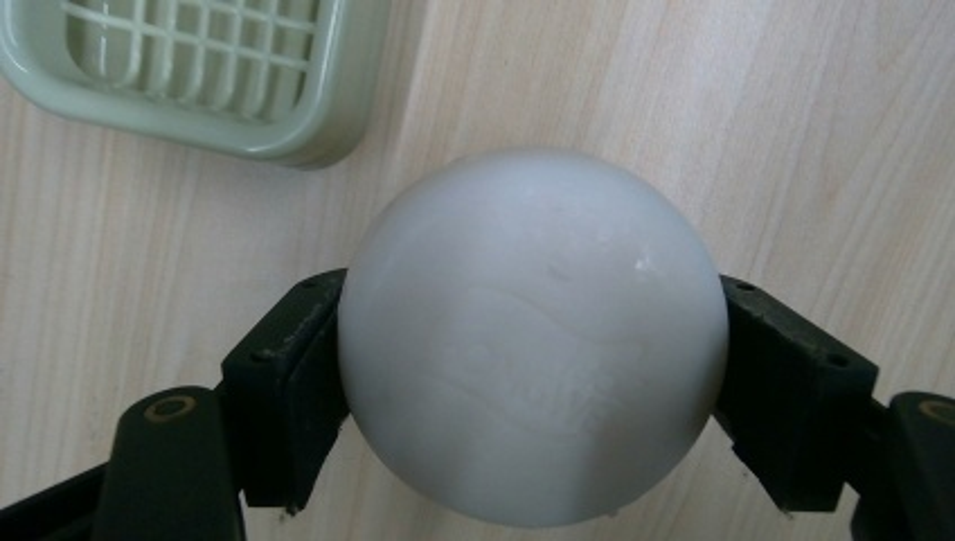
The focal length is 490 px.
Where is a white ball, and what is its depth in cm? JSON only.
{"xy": [532, 323], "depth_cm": 7.1}
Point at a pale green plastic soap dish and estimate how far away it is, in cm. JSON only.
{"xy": [239, 77], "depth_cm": 13.1}
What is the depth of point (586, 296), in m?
0.070
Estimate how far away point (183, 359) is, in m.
0.163
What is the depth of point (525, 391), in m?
0.073
